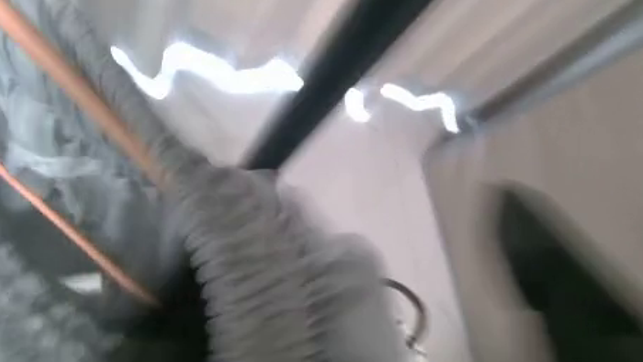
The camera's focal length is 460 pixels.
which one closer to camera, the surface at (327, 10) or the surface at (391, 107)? the surface at (327, 10)
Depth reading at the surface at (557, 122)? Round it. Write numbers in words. one hundred twenty-five centimetres
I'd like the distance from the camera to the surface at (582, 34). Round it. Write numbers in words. one hundred twenty-four centimetres
